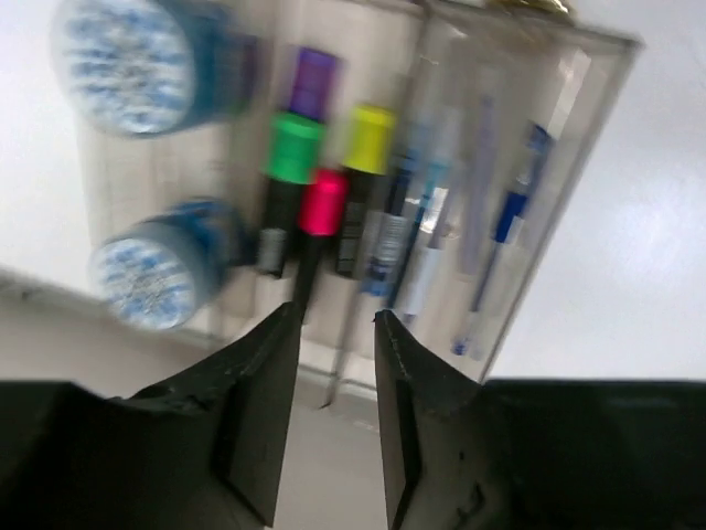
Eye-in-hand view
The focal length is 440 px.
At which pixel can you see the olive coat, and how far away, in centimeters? I can't tell, because I don't see any olive coat.
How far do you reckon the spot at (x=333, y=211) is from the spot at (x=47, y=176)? 22.9 cm
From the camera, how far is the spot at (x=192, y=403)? 6.5 cm
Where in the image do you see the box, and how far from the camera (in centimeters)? (x=574, y=123), 22.1 cm
